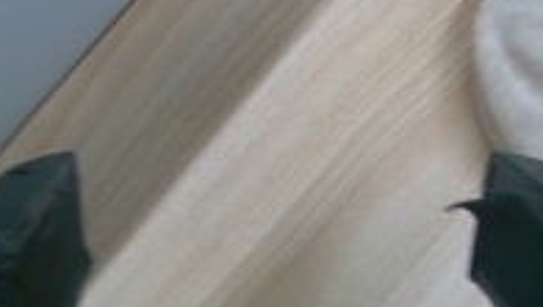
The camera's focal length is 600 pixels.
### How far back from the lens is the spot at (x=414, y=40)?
About 18.0 cm

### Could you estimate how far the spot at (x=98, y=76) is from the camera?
About 17.7 cm

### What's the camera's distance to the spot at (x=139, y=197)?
About 16.8 cm

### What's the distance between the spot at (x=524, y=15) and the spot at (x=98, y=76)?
About 12.5 cm

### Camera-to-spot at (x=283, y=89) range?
About 17.6 cm

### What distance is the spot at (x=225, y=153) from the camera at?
About 17.1 cm

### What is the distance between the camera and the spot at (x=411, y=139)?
About 17.2 cm

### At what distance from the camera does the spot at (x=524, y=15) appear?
About 18.2 cm

